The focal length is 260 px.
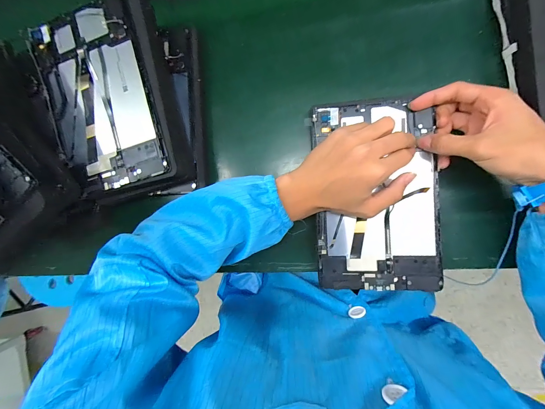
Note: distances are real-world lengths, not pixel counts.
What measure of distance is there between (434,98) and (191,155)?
1.041 feet

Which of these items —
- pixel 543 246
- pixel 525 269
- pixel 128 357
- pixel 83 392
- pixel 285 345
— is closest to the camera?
pixel 83 392

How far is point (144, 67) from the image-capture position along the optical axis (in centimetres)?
31.8

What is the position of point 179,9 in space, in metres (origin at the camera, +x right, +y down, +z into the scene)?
(-0.129, -0.271, 0.347)

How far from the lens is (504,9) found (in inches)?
11.93

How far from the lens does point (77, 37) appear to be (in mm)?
326

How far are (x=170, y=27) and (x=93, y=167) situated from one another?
218 millimetres

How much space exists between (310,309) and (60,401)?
0.23m

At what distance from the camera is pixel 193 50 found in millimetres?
362

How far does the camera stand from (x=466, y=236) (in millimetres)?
344

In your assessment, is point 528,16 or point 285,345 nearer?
point 285,345

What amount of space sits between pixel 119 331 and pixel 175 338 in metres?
0.05

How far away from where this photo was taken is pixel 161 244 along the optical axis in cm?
28.9

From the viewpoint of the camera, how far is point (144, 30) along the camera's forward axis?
32.0cm

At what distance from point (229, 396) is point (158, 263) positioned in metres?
0.16

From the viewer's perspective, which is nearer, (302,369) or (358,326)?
(302,369)

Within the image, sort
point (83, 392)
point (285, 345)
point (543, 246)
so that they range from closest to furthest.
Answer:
point (83, 392), point (285, 345), point (543, 246)

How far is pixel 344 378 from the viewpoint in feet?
0.67

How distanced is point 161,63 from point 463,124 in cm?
39.6

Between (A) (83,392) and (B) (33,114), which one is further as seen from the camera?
(B) (33,114)

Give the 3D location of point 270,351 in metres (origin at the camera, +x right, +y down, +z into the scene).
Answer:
(-0.002, 0.130, 0.232)

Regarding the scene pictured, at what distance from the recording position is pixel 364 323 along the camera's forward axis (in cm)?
27.9

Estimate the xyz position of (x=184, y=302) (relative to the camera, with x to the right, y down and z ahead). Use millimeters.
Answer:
(-98, 110, 291)
